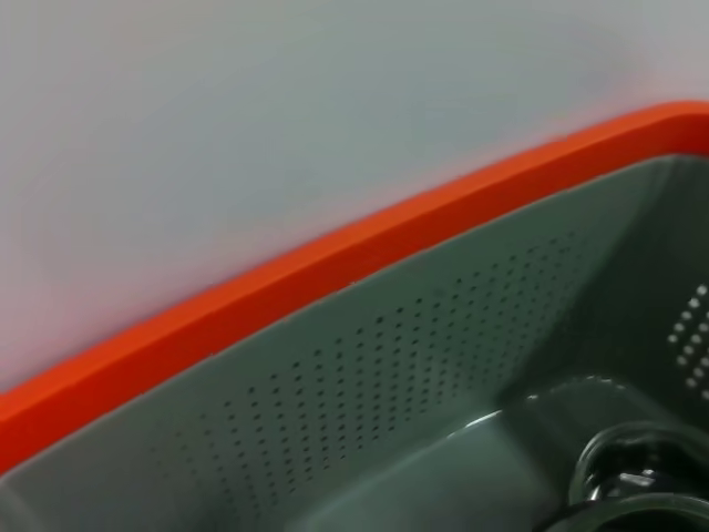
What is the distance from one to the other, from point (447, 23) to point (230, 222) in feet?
0.296

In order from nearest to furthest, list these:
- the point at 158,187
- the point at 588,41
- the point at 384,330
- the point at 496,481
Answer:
the point at 158,187, the point at 588,41, the point at 384,330, the point at 496,481

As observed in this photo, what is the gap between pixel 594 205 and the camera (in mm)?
301

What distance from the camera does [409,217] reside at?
24.4 cm

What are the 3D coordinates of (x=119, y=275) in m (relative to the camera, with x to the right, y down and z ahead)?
(-0.072, 0.002, 0.213)

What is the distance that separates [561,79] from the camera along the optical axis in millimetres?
249

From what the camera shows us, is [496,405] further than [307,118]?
Yes

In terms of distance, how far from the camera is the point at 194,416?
250 millimetres

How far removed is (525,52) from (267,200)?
0.100 metres

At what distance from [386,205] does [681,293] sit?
0.614 ft

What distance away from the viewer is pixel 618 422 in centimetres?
39.3

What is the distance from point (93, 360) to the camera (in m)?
0.210

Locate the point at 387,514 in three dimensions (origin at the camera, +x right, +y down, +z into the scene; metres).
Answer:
(0.021, 0.129, 0.359)

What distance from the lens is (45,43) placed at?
169 mm

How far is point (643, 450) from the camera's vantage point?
30.1 centimetres

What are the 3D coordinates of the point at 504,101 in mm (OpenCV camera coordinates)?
(56, -60, 241)

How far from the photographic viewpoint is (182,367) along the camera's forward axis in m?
0.228

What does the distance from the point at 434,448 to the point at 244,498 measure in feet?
0.392

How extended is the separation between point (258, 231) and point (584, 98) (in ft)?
0.454

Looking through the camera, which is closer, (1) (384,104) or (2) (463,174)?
(1) (384,104)

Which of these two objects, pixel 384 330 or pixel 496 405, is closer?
pixel 384 330

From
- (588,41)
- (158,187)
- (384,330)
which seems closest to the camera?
(158,187)

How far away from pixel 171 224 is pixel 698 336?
10.99 inches
